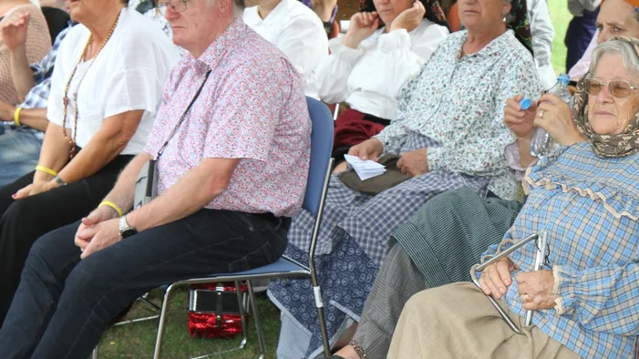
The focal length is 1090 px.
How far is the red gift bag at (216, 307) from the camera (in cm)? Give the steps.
Opposite edges: (187, 313), (245, 313)
Real span ≈ 22.3 cm
Apparent span = 245 - 187 = 58 px
Depth = focal length * real span / apparent span = 1090 * 22.3 / 58 = 419.1 cm
